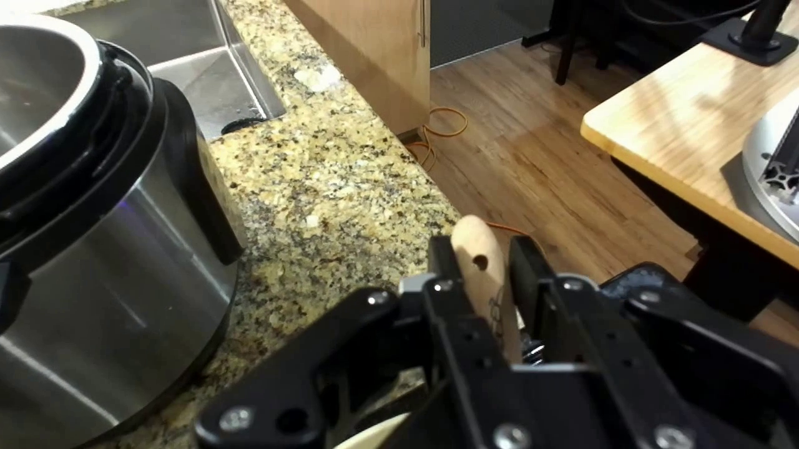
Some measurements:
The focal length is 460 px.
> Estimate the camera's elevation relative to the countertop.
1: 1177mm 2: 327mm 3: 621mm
2: 327mm
